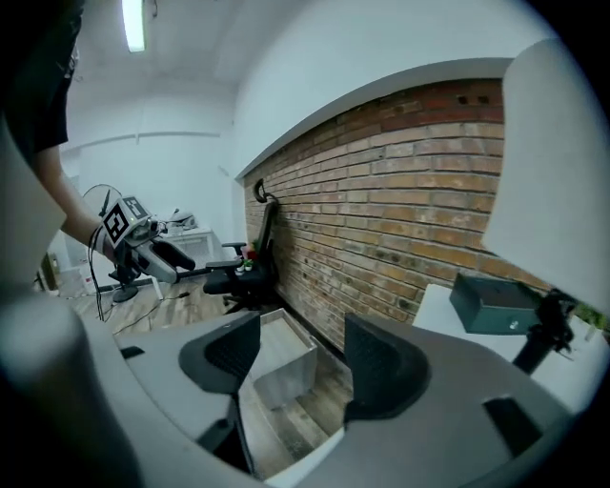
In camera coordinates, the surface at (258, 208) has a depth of 1640mm.
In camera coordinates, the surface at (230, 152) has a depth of 1935mm.
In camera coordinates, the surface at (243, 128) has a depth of 1453mm.
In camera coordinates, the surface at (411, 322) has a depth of 464mm.
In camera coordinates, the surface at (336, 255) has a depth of 767mm.
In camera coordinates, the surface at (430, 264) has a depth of 407mm.
